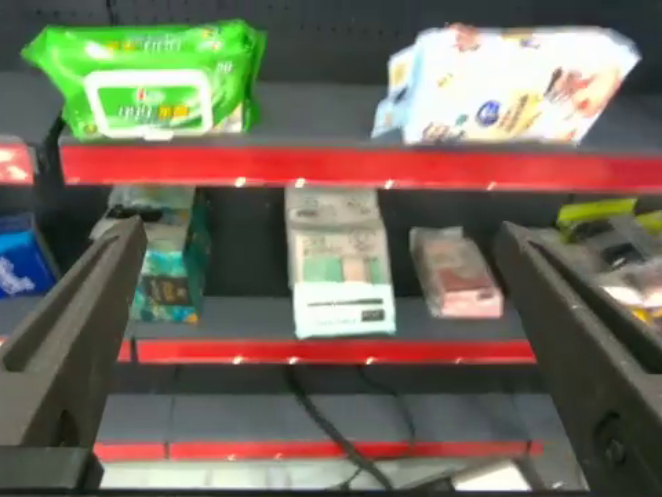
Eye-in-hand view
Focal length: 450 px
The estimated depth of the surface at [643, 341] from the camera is four inches.
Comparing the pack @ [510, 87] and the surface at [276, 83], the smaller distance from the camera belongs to the pack @ [510, 87].
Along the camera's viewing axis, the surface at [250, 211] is thirty-six inches out.
